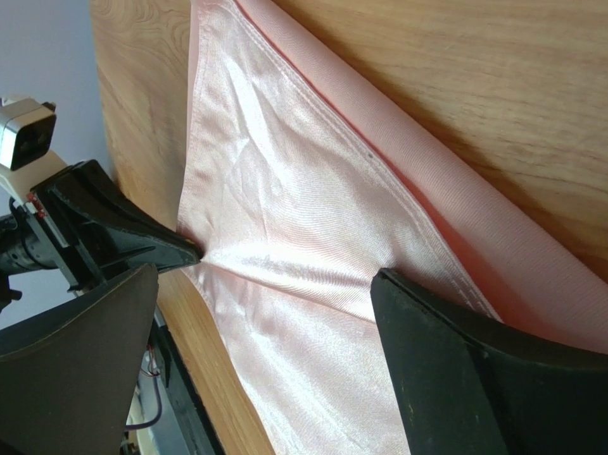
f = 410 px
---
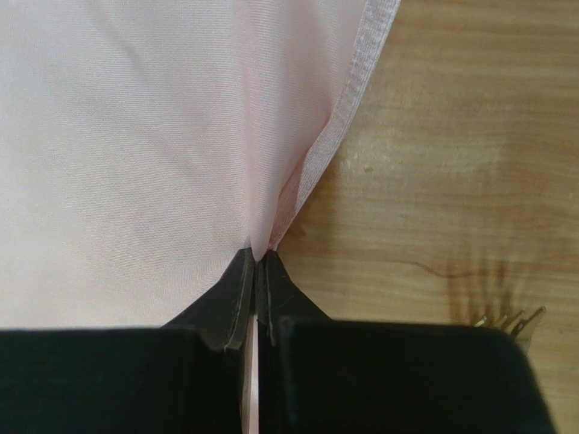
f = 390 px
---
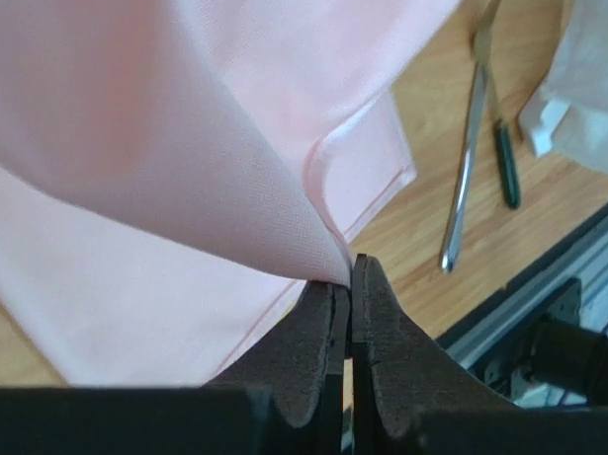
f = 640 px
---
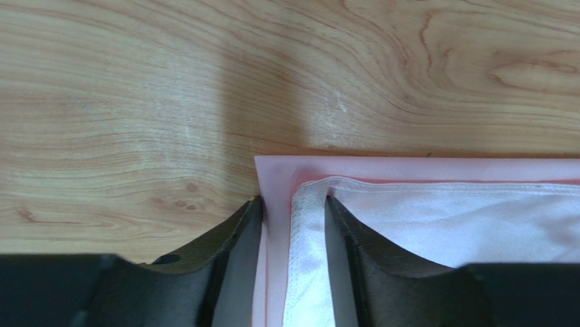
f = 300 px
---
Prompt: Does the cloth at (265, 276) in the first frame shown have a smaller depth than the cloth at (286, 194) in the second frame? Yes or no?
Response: no

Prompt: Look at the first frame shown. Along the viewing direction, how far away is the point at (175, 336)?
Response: 50.8 centimetres

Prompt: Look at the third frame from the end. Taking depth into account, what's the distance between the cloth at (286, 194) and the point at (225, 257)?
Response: 3.6 centimetres

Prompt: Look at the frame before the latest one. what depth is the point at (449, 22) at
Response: 42.8 centimetres

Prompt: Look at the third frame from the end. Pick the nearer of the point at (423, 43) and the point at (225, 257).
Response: the point at (423, 43)

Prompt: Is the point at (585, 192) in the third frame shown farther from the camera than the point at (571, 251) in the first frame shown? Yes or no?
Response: yes

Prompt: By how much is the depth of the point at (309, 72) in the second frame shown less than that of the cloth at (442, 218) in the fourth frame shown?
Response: 4.0 centimetres

